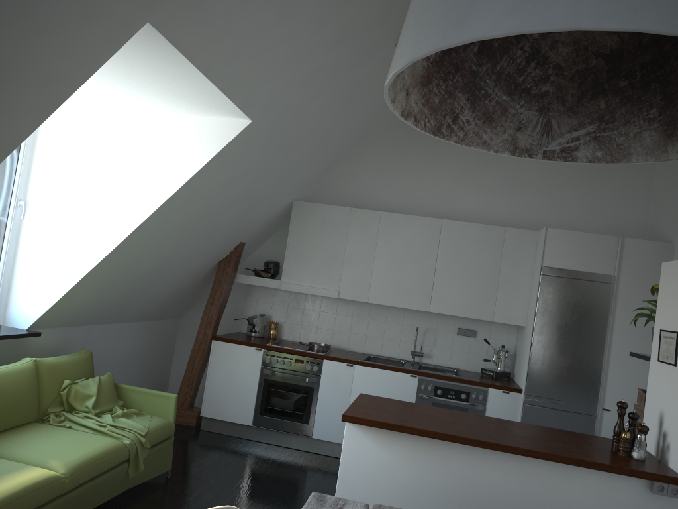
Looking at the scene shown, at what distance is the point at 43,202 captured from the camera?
4.17m

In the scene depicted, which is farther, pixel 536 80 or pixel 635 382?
pixel 635 382

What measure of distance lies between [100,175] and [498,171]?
3869mm

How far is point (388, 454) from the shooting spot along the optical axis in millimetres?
3084

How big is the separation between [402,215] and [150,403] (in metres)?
2.87

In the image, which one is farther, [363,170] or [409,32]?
[363,170]

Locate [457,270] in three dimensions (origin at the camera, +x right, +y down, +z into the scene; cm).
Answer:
(113, 16, 562)

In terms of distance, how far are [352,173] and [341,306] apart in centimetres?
144

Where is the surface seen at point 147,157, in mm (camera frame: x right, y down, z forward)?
(-1324, -670, 4057)

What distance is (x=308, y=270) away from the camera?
586 centimetres

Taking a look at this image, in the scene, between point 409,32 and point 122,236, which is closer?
point 409,32

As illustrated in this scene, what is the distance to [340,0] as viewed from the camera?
3489 mm

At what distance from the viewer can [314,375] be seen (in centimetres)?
549

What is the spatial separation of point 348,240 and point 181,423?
2.44m

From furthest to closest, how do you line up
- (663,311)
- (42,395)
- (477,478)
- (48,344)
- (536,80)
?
(48,344), (42,395), (663,311), (477,478), (536,80)

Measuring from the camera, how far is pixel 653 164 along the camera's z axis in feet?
19.1

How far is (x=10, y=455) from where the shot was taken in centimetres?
311

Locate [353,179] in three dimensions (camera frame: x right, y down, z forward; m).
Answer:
(0.15, -0.81, 6.33)

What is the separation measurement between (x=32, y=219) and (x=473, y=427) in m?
3.29

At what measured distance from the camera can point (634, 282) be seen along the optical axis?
5072mm

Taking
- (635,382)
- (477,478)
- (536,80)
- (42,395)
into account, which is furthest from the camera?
(635,382)

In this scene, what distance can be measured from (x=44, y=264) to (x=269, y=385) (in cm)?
232

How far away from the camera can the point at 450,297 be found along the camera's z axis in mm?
5608
